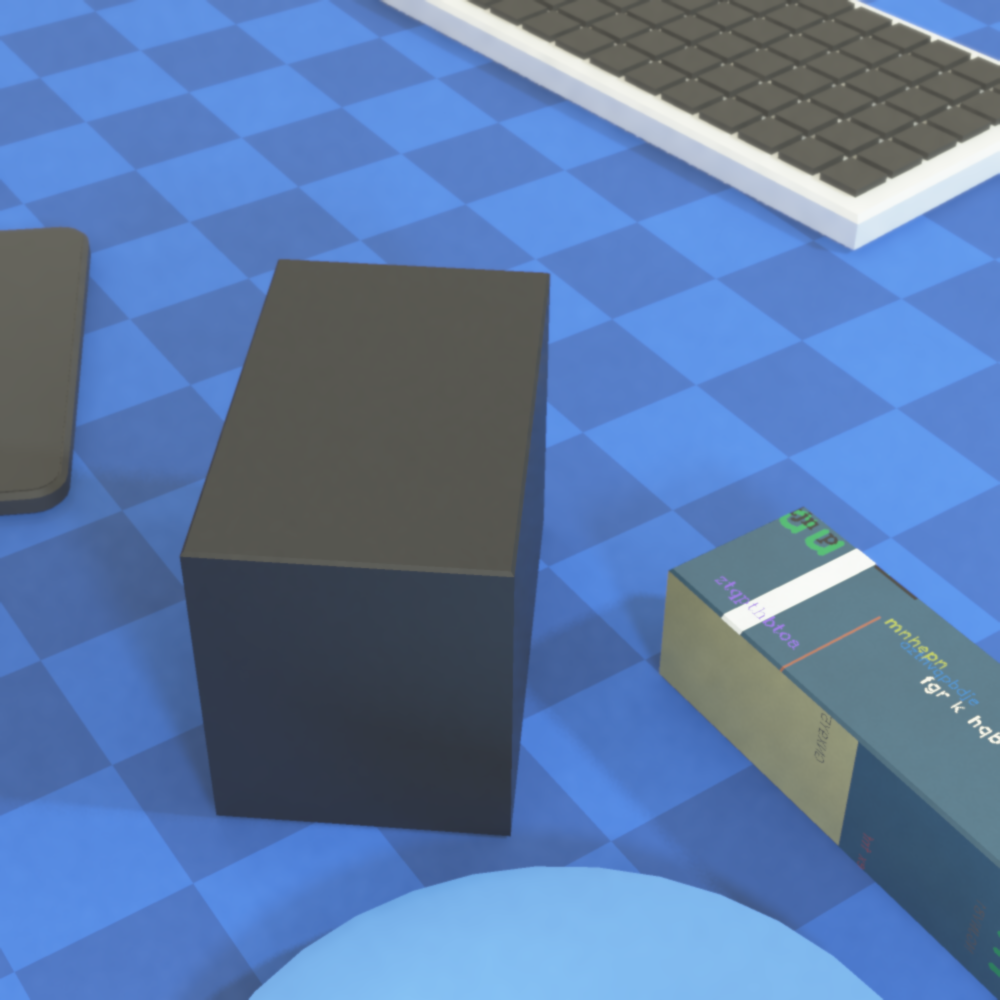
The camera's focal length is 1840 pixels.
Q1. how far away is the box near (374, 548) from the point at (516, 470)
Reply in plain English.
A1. It's about 4 cm.

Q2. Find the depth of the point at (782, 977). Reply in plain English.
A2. It's about 38 cm away.

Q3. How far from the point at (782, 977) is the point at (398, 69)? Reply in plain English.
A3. 44 cm

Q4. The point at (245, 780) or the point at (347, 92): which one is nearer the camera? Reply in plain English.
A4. The point at (245, 780) sits closer.

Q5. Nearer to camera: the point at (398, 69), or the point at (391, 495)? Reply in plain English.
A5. That's the point at (391, 495).

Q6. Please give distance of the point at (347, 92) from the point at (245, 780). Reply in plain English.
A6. Roughly 36 cm in a straight line.

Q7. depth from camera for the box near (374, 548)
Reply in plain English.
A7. The box near (374, 548) sits about 38 cm away.

